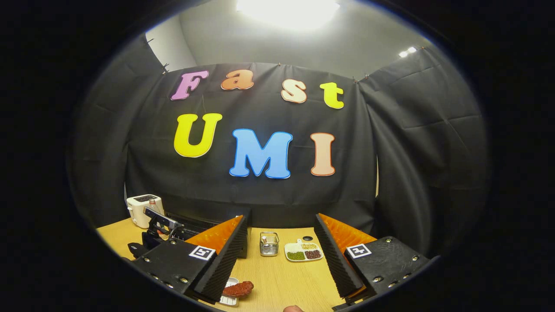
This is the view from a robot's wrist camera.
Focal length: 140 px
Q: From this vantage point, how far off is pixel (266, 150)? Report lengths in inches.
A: 30.1 in.
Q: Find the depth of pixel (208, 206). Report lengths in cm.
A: 65.5 cm.
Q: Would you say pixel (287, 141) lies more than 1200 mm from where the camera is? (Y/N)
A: N.
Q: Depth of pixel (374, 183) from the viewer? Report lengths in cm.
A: 79.0 cm.
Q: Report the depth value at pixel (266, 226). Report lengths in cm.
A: 69.1 cm.
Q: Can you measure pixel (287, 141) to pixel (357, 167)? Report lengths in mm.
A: 508 mm.
